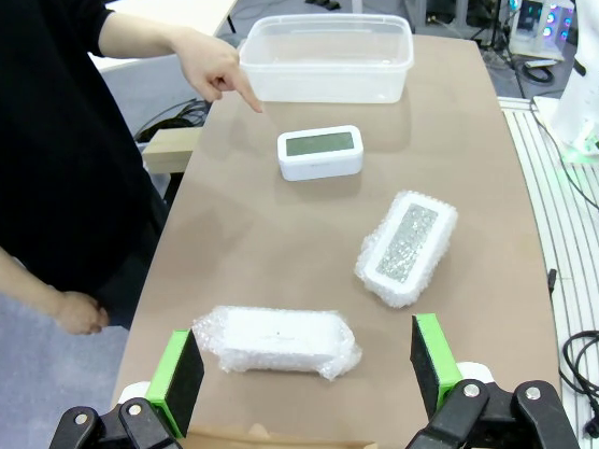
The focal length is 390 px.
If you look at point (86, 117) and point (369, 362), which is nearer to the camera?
point (369, 362)

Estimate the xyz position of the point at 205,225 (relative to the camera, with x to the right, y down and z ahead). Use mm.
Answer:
(-149, 2, 610)

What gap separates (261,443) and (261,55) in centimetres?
71.1

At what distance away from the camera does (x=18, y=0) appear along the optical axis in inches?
14.18

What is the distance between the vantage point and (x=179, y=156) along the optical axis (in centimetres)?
171.5

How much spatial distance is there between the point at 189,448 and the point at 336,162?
466 millimetres

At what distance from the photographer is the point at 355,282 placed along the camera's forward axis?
52.7 centimetres

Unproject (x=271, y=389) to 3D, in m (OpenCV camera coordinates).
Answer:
(-0.035, 0.205, 0.457)

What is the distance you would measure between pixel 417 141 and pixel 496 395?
61.9 centimetres

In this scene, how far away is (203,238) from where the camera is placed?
1.957ft

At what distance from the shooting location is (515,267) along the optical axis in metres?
0.506

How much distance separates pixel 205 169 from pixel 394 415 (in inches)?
19.69

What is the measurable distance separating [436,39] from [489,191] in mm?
481

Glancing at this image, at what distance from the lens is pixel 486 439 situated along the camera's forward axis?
0.293 ft

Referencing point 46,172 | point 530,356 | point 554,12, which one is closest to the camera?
point 530,356

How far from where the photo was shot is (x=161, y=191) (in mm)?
1839

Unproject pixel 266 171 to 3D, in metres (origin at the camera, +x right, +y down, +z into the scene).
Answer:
(-0.056, -0.089, 0.658)

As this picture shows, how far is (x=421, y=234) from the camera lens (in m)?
0.483

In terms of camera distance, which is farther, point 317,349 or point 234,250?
point 234,250

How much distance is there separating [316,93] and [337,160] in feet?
0.627

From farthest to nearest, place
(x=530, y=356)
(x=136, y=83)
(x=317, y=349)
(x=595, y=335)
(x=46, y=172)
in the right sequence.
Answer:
(x=136, y=83)
(x=595, y=335)
(x=46, y=172)
(x=530, y=356)
(x=317, y=349)

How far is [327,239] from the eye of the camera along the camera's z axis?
570mm

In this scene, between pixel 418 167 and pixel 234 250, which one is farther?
pixel 418 167
